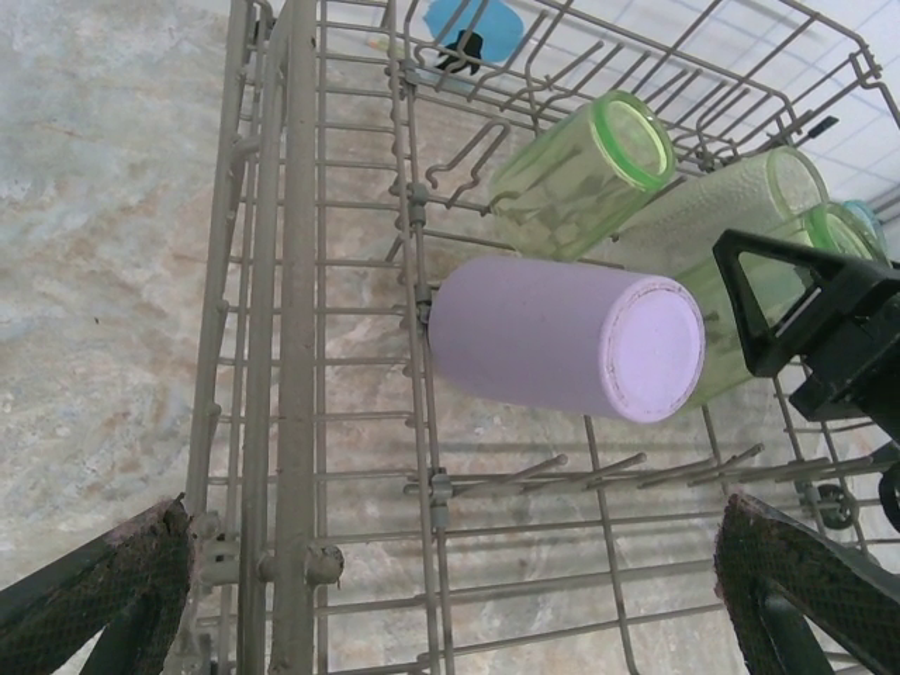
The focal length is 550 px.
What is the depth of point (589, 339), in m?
0.215
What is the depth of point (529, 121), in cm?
49.4
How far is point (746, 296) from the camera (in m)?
0.274
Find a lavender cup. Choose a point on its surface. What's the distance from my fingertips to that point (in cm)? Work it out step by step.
Where the fingertips would meet: pixel (456, 529), depth ≈ 9.6 cm
Lavender cup: pixel (564, 338), depth ≈ 22.5 cm
Forward = object depth − fingertip depth = 22.5 − 9.6 = 12.9 cm
Right of the fingertips ≈ 4.6 cm
Down from the fingertips ≈ -3.4 cm
Total distance = √(forward² + right² + down²) = √(12.9² + 4.6² + (-3.4)²) = 14.1 cm
